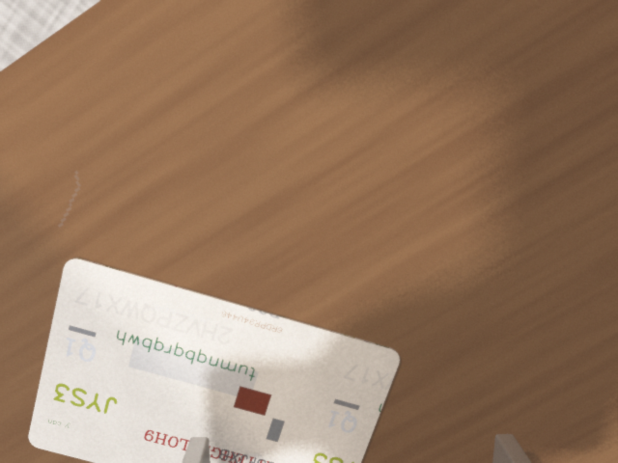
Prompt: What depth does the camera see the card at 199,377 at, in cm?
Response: About 11 cm

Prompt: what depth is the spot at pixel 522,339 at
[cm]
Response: About 11 cm

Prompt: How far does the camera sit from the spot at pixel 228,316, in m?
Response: About 0.11 m

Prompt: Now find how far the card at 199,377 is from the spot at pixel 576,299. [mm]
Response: About 97 mm

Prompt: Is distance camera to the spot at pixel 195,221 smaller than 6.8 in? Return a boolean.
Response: True

